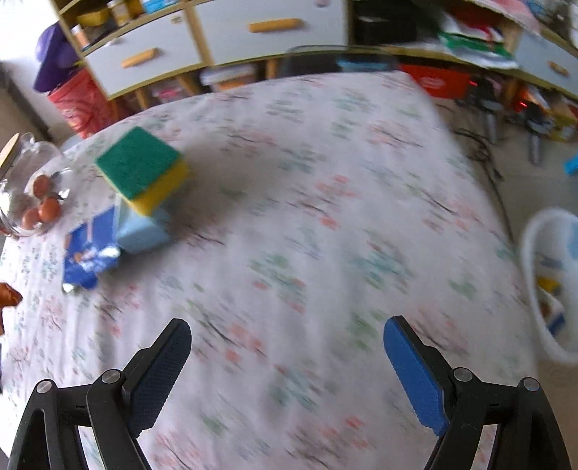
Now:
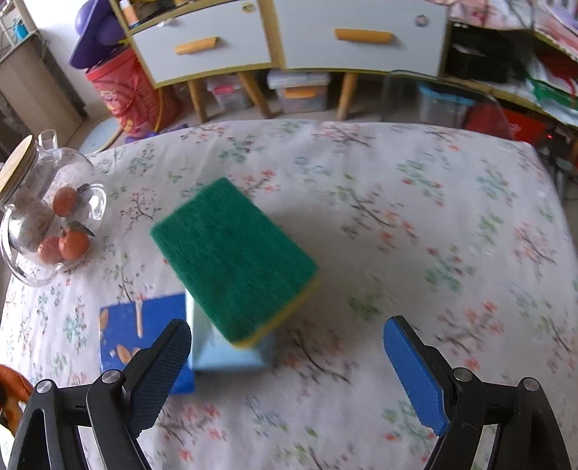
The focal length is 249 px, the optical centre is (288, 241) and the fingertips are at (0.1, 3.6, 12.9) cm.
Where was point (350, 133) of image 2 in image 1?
[234, 93]
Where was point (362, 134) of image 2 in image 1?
[243, 92]
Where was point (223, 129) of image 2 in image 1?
[151, 111]
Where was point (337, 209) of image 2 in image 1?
[219, 140]
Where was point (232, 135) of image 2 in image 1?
[156, 113]
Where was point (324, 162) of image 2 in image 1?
[213, 115]
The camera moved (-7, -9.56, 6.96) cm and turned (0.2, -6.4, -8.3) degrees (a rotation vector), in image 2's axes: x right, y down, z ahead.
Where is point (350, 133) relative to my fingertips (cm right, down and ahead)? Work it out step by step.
In image 1: (234, 93)
Lens distortion: too large to triangulate
Estimated depth ≈ 21.4 cm
Right of the camera ≈ 5.9 cm
Down from the camera ≈ -10.2 cm
From the fingertips = (right, down, depth) − fingertips = (5.9, -10.2, 21.4) − (0.1, 3.6, 12.9) = (5.8, -13.8, 8.5) cm
If I closed now, would that point be between the fingertips? no
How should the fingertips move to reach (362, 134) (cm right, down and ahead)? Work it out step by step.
In image 1: (243, 92)
Lens distortion: too large to triangulate
Estimated depth ≈ 21.1 cm
Right of the camera ≈ 6.9 cm
Down from the camera ≈ -10.1 cm
From the fingertips = (right, down, depth) − fingertips = (6.9, -10.1, 21.1) − (0.1, 3.6, 12.9) = (6.8, -13.7, 8.2) cm
If I closed now, would that point be between the fingertips? no
